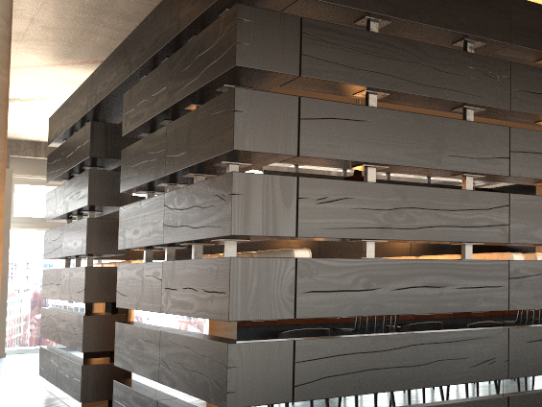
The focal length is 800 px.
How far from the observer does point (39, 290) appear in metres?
14.4

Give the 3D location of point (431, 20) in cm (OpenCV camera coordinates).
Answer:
(80, -99, 437)

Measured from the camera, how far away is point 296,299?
158 inches

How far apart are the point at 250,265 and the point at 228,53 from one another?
0.99 meters

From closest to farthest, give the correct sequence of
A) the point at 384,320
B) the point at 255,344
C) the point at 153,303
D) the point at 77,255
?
1. the point at 255,344
2. the point at 384,320
3. the point at 153,303
4. the point at 77,255

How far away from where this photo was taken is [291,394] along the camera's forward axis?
398 cm

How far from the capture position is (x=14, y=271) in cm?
1429

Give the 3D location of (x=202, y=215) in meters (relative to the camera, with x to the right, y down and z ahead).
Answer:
(-0.30, 0.06, 4.39)

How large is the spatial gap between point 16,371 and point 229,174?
8119 mm

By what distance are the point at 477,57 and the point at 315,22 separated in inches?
36.2

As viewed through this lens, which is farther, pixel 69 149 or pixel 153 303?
pixel 69 149

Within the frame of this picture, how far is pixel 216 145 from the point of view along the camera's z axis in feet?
13.9

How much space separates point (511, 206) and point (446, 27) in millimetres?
1057

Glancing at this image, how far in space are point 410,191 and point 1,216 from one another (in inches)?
123

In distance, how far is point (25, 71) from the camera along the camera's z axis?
9.33 metres

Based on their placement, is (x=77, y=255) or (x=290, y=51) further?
(x=77, y=255)

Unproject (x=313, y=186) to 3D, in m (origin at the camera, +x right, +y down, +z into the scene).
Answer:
(0.19, -0.08, 4.09)

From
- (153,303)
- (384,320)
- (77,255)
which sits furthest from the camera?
(77,255)

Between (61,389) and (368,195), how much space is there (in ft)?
15.8

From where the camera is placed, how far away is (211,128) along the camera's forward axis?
14.2ft

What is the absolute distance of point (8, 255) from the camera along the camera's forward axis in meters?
13.7

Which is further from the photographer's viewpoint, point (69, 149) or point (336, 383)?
point (69, 149)

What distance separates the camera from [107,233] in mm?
7455
